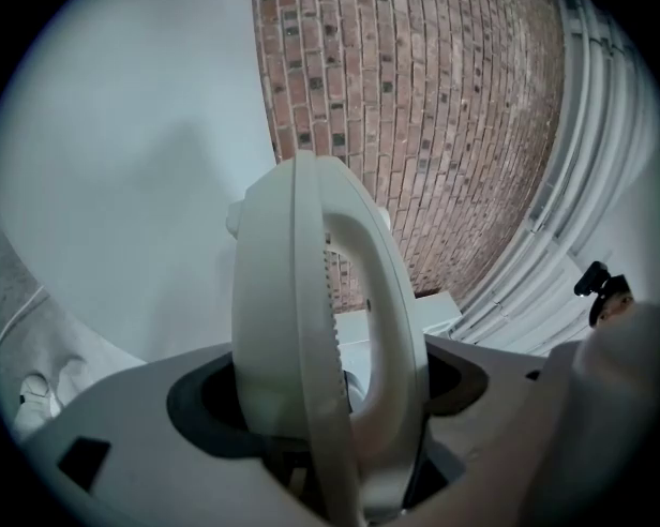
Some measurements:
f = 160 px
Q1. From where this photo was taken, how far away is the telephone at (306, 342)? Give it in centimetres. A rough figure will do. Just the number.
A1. 5

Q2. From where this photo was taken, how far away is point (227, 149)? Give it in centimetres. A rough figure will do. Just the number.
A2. 19

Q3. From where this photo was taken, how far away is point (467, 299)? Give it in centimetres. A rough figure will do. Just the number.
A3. 162

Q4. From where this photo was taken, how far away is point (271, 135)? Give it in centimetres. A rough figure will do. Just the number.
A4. 43

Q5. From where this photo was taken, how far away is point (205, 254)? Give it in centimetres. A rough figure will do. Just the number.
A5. 15

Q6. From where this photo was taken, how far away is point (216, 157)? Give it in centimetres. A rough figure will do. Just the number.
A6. 17

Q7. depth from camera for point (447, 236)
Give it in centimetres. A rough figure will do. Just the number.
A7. 85

